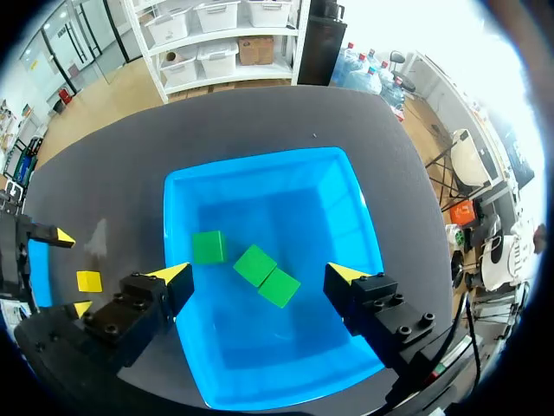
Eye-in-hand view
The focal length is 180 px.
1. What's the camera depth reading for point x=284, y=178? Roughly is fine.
182 millimetres.
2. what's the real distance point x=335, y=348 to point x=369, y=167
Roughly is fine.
250 millimetres.
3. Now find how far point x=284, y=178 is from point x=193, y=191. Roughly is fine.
91 millimetres.
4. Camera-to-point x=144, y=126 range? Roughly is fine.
260 millimetres.
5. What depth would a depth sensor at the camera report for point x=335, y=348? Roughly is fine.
154 millimetres.
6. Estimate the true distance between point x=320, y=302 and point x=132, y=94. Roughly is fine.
2392 millimetres.
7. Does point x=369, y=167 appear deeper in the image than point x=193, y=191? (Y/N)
Y.
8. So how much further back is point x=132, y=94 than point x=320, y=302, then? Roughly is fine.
1203 millimetres.
